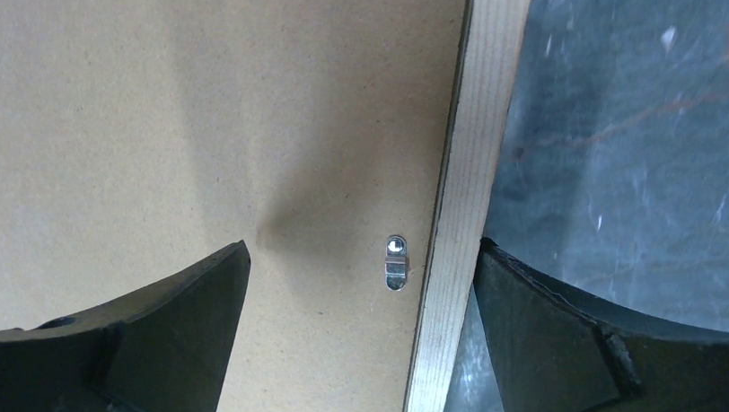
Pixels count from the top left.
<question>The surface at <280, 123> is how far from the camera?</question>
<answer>That's 14.3 cm.</answer>
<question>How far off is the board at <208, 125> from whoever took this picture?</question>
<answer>14.8 cm from the camera.</answer>
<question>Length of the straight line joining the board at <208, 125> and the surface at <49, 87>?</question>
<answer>roughly 6.9 cm</answer>
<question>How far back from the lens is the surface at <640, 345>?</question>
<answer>The depth is 5.8 cm.</answer>
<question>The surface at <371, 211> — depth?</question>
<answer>14.9 cm or so.</answer>
